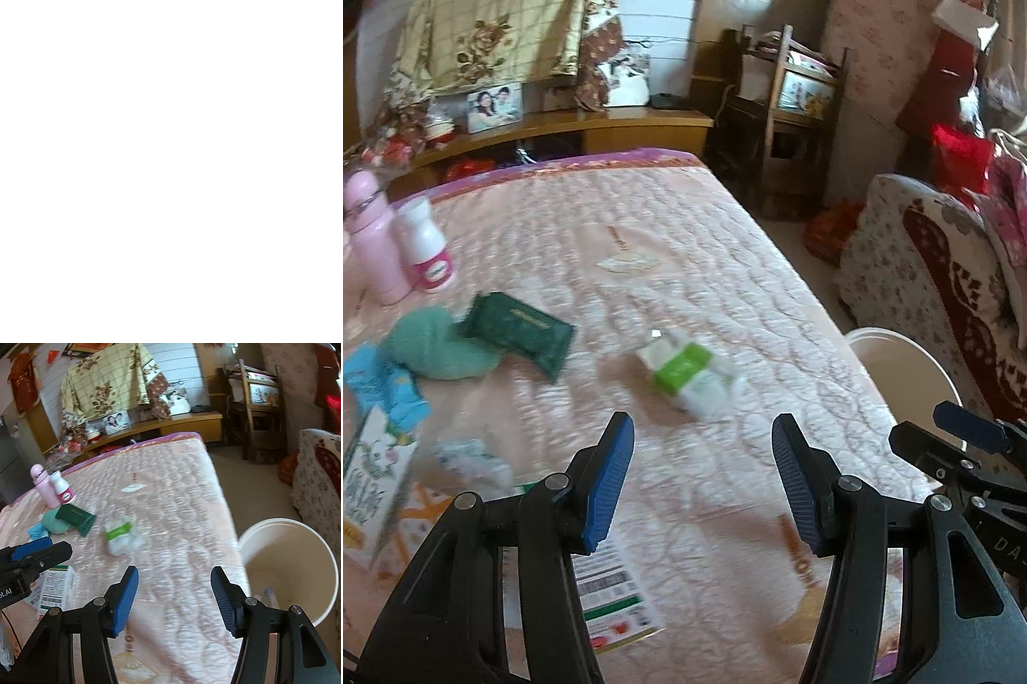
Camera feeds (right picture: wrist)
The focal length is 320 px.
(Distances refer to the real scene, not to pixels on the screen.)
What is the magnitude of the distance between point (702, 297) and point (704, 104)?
1.618m

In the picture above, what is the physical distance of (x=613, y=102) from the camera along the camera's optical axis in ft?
4.021

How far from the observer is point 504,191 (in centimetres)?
47.0

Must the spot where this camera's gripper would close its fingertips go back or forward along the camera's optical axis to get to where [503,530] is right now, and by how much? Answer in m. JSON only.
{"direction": "back", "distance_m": 0.067}

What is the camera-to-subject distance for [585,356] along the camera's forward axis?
10.33 inches

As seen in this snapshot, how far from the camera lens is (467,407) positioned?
0.215 meters

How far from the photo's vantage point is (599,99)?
1.146 meters

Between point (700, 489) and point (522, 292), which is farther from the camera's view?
point (522, 292)

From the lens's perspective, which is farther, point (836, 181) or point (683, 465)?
point (836, 181)

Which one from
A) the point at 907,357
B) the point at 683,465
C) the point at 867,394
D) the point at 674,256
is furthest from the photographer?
the point at 907,357

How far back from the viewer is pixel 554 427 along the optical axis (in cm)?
21.8

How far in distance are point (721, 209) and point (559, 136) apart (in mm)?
1187

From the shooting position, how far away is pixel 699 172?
1.857 ft

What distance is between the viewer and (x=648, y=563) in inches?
6.48

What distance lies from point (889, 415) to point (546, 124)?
1.490 metres

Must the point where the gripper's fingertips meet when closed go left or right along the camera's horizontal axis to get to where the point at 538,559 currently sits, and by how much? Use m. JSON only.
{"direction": "left", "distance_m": 0.037}

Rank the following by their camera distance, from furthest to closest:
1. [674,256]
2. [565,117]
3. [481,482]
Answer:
[565,117]
[674,256]
[481,482]

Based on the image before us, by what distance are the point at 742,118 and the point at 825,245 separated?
0.723m

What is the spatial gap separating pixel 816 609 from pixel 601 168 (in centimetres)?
69.2

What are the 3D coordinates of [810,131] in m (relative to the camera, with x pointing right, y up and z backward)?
(0.578, 0.996, -1.213)

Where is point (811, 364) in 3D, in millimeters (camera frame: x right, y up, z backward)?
(115, -21, -279)

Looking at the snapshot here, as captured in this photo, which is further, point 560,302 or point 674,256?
point 674,256

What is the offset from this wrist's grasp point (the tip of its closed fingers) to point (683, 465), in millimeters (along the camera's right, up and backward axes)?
(-8, -49, -80)

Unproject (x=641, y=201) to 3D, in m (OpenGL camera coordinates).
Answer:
(-0.067, 0.212, -0.456)

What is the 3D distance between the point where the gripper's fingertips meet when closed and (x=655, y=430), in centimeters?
10.4

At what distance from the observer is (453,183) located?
51.0 centimetres

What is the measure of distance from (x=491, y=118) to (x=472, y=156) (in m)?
0.199
